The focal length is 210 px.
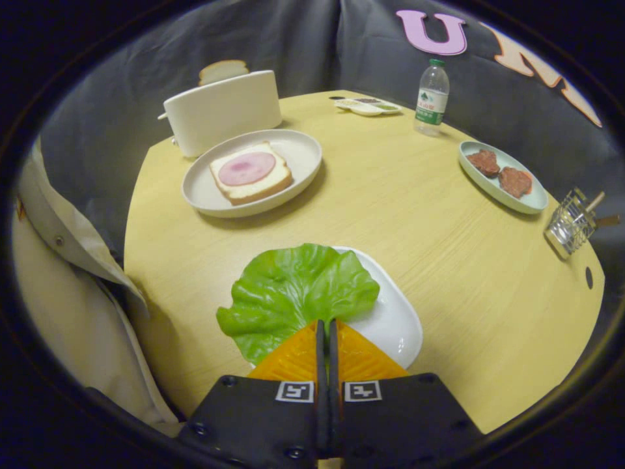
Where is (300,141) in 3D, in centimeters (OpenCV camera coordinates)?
(-2.2, -17.0, 31.2)

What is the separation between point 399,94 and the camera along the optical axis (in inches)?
21.85

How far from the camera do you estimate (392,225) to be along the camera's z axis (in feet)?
0.752

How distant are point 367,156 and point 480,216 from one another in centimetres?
20.5

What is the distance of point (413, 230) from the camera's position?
0.729 feet

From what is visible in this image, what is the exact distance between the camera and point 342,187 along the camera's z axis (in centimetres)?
27.4

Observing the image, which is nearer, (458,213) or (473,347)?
(473,347)

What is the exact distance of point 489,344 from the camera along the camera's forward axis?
0.411ft

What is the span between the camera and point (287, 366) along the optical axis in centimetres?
8.5

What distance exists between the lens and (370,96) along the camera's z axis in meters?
0.599

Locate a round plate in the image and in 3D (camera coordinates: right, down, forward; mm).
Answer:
[299, 153], at (-22, -143, 306)

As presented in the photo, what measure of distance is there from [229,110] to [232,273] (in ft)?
1.090

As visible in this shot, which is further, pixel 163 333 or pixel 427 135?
pixel 427 135

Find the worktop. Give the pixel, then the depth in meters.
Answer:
(416, 215), 0.236 meters

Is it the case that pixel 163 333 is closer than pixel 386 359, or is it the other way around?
pixel 386 359

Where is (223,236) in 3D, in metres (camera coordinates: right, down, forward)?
(-0.105, 0.002, 0.236)

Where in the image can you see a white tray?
[393, 319]

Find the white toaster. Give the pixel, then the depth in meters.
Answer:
(224, 111), 0.304 meters

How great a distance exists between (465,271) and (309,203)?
20.2 centimetres

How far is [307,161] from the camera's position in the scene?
0.953 feet

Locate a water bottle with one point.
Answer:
(431, 98)

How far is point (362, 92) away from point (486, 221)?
79.2cm

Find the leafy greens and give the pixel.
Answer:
(295, 293)
